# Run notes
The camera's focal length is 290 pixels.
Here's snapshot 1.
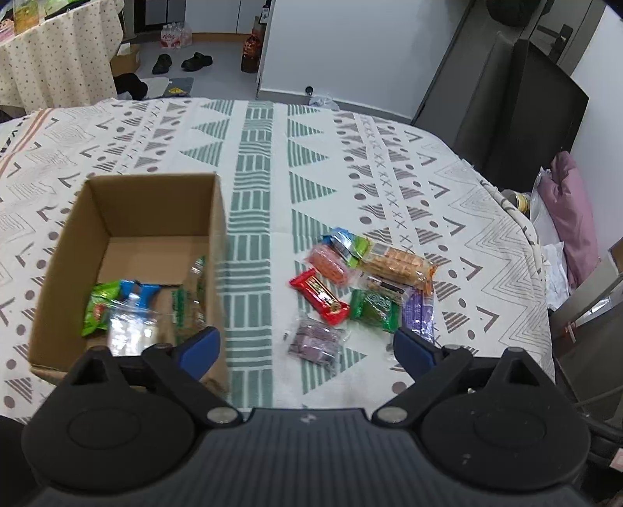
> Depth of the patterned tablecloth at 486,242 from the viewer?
From the viewpoint of this photo, the patterned tablecloth at 486,242 is 43.1cm away.
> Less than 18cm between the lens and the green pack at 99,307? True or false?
false
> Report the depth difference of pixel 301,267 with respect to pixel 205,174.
How much farther pixel 301,267 is than pixel 205,174 from the camera: 8.3cm.
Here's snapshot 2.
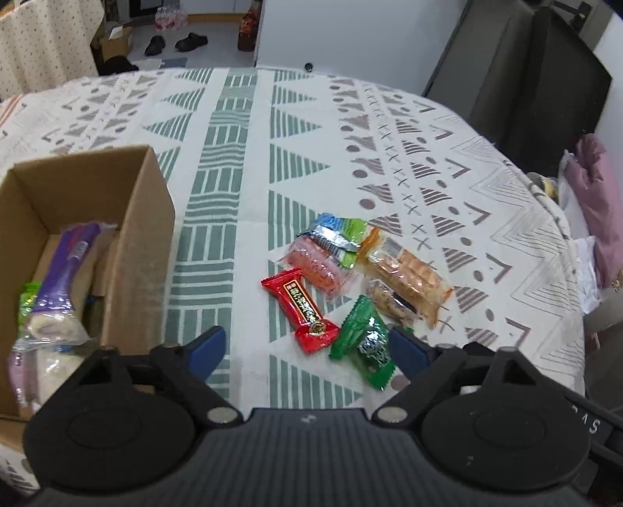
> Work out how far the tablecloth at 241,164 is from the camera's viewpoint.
Looking through the camera, the tablecloth at 241,164 is about 31.5cm away.
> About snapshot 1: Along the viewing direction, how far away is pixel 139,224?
Pixel 139,224 lies at roughly 30.1cm from the camera.
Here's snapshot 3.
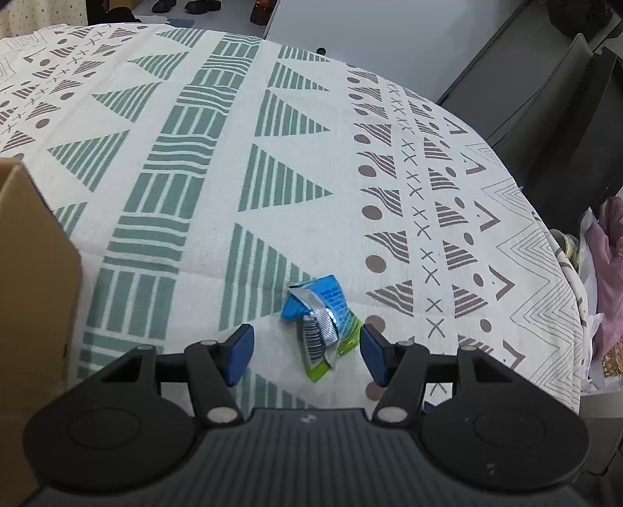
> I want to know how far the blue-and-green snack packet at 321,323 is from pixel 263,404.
The estimated distance from pixel 263,404 to the blue-and-green snack packet at 321,323 is 5.8cm.
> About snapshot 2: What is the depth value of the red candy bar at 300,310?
The picture puts the red candy bar at 300,310 at a depth of 22.4cm.
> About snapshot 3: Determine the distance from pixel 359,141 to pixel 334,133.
A string stretched from pixel 359,141 to pixel 334,133 would measure 2.8cm.
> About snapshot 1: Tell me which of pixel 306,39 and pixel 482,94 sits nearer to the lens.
Between pixel 306,39 and pixel 482,94, the one closer to the camera is pixel 482,94.
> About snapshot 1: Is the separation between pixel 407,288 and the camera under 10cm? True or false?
false
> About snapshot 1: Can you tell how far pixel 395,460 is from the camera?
From the lens, pixel 395,460 is about 4.5cm away.
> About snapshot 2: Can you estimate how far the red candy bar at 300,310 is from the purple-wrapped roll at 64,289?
Between the purple-wrapped roll at 64,289 and the red candy bar at 300,310, the distance is 17.7cm.
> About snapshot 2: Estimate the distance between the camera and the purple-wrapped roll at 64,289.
The depth of the purple-wrapped roll at 64,289 is 14.2cm.
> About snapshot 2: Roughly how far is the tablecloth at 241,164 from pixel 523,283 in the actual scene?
A straight line from the tablecloth at 241,164 to pixel 523,283 would be 37.9cm long.
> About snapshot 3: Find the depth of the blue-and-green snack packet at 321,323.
The blue-and-green snack packet at 321,323 lies at roughly 16.0cm from the camera.
